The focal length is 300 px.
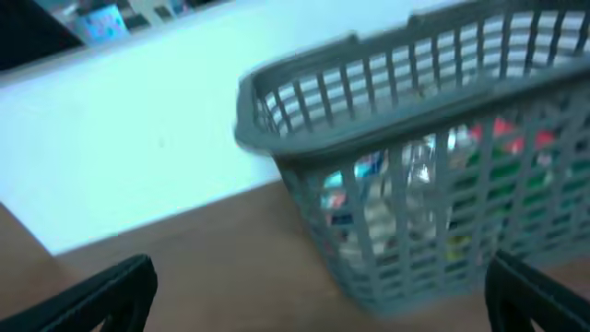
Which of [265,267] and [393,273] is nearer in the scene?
[393,273]

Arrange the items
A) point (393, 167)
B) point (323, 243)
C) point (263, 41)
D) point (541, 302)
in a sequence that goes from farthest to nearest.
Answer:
point (263, 41), point (323, 243), point (393, 167), point (541, 302)

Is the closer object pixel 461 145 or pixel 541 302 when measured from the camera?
pixel 541 302

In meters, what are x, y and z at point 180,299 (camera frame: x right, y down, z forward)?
(-0.185, 0.210, 0.473)

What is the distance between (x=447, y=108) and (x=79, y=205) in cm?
73.9

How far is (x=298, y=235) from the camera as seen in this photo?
0.521 m

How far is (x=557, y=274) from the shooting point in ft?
1.142

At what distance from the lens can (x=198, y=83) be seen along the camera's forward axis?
574mm

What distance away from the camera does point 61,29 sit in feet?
1.719

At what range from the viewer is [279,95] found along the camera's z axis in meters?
0.433

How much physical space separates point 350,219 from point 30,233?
29.74 inches

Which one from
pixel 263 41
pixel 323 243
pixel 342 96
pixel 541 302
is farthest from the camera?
pixel 263 41

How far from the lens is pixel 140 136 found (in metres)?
0.601

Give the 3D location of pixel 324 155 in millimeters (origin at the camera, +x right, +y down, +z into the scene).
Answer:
(19, -8, 203)

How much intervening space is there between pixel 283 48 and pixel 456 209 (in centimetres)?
43.7

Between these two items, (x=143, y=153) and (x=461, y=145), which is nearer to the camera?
(x=461, y=145)

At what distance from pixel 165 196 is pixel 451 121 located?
63.0 cm

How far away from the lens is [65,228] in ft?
2.185

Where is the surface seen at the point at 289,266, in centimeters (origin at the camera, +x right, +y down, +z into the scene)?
(-1.1, 15.6, 47.0)

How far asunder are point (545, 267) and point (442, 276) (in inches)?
5.48

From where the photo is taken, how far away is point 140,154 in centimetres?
61.9

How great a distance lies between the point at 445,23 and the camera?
454 mm

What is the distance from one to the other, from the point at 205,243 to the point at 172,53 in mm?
361
